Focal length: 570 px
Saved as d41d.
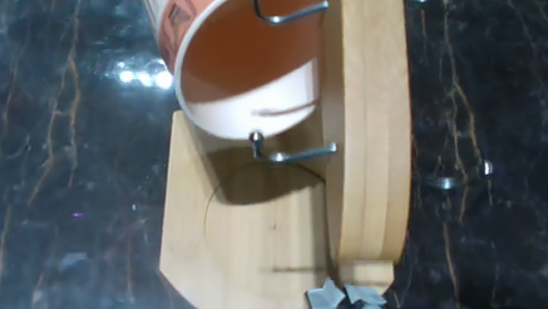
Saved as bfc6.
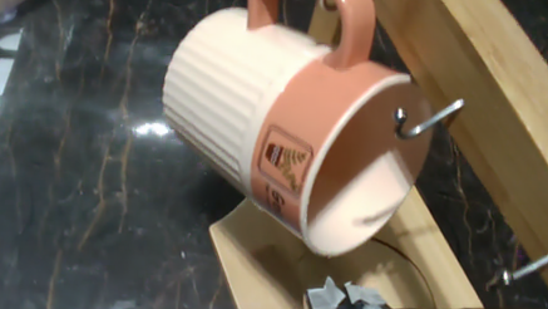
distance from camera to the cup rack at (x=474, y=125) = 20 cm
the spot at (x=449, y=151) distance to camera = 44 cm
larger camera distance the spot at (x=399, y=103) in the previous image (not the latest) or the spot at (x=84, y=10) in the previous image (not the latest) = the spot at (x=84, y=10) in the previous image (not the latest)
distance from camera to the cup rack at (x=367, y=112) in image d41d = 17 cm
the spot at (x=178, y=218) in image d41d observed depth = 37 cm
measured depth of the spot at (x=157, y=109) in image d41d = 41 cm
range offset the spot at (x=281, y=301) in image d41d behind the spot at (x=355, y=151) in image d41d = 19 cm
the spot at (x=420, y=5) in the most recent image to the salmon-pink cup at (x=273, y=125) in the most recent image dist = 7 cm
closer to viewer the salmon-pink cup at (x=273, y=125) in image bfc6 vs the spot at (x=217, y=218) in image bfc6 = the salmon-pink cup at (x=273, y=125) in image bfc6
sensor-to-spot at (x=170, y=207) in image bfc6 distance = 39 cm
